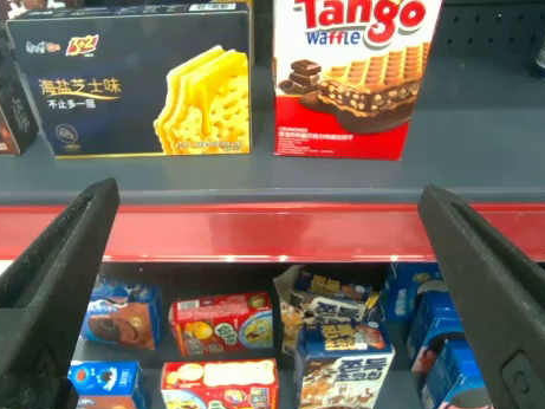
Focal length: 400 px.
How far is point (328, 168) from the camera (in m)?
0.298
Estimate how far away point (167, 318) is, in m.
0.646
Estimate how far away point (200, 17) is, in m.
0.251
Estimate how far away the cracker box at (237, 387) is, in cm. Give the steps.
True span ≈ 15.0 cm
Opposite edges: (161, 387), (278, 387)
Apparent span = 278 − 161 = 117 px
Depth = focal length × true span / apparent span = 400 × 15.0 / 117 = 51.3 cm
